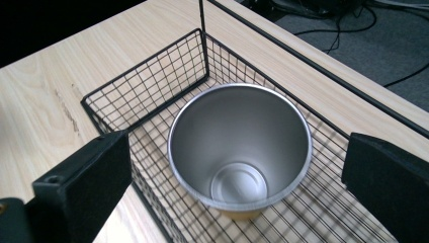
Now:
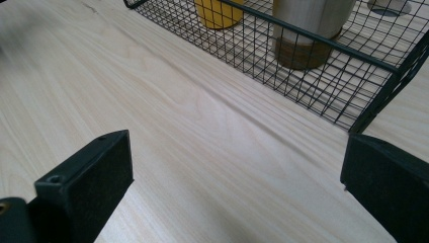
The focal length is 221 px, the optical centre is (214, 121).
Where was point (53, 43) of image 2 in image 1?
[13, 184]
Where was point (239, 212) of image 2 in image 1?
out of view
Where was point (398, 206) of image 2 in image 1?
on the gripper
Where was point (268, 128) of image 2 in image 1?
out of view
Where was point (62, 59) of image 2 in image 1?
hidden
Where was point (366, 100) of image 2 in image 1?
out of view
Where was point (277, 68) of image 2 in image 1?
out of view
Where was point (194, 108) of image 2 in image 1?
out of view
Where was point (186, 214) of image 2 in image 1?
out of view
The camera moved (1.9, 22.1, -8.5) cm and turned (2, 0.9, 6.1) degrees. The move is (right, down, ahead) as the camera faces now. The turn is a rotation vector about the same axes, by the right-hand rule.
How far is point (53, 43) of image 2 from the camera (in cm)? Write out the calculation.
Same point in image 1: (13, 184)
Lens distortion: small
With the camera's turn undone = (13, 184) rotated by (-2, -0.9, -6.1) degrees = (13, 215)
Shift in y = 215 − 43 = 172 px
Pixels from centre = 215 − 121 = 94 px
Depth = (focal length × move down − pixels from centre × move ahead) ÷ shift = (221 × 22.1 − 94 × (-8.5)) ÷ 172 = (4884.1 − (-799)) ÷ 172 = 5683.1 ÷ 172 = 33.0 cm
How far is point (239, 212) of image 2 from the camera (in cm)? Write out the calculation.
Same point in image 1: out of view, so can't triangulate
Depth ≈ 16.8 cm
